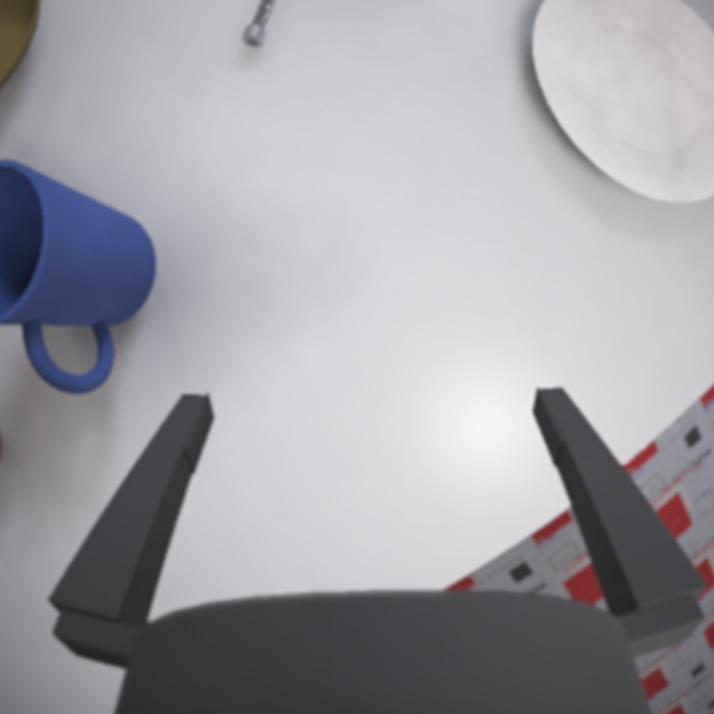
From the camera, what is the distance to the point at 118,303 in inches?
9.63

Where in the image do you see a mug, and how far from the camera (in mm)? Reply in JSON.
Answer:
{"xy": [72, 272], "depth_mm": 187}

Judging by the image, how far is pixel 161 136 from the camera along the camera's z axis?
270mm

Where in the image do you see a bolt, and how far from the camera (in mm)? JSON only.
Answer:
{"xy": [268, 3], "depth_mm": 251}

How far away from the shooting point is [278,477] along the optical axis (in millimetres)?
283

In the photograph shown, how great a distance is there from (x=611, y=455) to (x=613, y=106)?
272 millimetres

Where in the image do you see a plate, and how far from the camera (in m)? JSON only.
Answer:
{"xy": [641, 86], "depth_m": 0.257}

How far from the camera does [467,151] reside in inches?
10.53

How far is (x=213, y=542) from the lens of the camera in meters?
0.287

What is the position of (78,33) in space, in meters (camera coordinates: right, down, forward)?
(-0.215, -0.229, 0.264)

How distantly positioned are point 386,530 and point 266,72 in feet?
0.960

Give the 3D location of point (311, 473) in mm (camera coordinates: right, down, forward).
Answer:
(-27, 69, 283)

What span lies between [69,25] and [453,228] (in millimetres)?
326

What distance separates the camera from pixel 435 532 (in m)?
0.284

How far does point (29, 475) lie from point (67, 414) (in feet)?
0.207

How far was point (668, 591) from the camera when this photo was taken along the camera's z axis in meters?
0.065

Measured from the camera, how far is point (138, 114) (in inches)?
10.58
